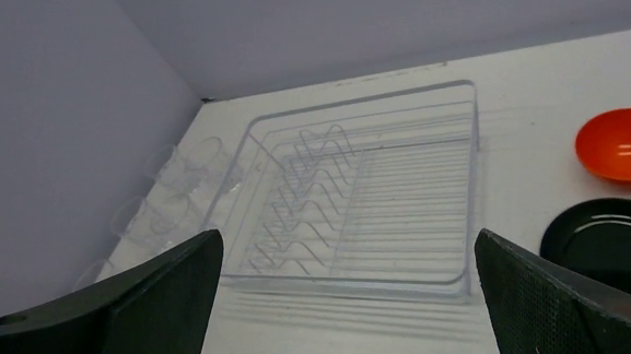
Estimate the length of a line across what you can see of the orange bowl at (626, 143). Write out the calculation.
Real span ≈ 9.1 cm
Opposite edges: (630, 108), (630, 180)
Apparent span = 180 - 108 = 72 px
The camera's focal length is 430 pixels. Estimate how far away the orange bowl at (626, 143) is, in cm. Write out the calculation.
Depth = focal length · real span / apparent span = 430 · 9.1 / 72 = 54.3 cm
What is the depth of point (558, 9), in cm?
71.8
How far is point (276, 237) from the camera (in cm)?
72.3
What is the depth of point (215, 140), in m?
0.947
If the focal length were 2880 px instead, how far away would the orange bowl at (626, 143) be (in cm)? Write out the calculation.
Depth = focal length · real span / apparent span = 2880 · 9.1 / 72 = 364.0 cm
